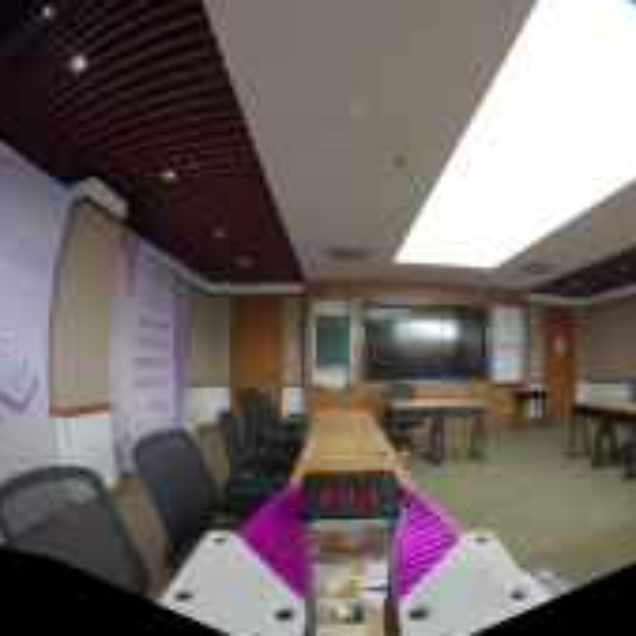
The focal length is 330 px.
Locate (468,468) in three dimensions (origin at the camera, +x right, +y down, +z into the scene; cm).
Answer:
(170.9, 169.9, 320.2)

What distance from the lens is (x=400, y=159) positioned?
83.62 inches

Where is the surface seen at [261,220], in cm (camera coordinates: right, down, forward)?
(-61.1, -104.9, 338.1)

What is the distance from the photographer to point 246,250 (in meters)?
4.281

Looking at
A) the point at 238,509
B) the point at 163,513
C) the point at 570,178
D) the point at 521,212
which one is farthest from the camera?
the point at 521,212

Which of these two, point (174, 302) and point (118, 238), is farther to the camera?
point (174, 302)

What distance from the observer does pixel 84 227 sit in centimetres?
200.6

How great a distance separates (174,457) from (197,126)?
6.384ft

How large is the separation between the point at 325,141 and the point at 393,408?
2909mm

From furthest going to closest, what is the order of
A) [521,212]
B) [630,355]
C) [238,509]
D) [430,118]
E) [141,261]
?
[630,355] > [141,261] > [521,212] > [430,118] > [238,509]

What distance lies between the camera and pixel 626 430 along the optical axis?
3372 mm

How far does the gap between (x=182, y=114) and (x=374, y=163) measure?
55.05 inches

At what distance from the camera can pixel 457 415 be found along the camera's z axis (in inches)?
138.19

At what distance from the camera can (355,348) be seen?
5.535 m

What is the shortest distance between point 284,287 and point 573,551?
5.581 metres

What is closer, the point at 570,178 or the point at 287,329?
the point at 570,178

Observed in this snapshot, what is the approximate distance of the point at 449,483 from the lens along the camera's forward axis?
2.826 meters

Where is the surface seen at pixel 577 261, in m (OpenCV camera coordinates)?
(3.556, -0.924, 3.481)

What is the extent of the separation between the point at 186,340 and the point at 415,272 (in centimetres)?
366.3

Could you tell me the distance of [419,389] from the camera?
5.373m

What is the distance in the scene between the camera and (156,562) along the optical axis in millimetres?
1397

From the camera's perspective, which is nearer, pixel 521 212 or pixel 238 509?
pixel 238 509

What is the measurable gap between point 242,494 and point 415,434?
13.247 ft
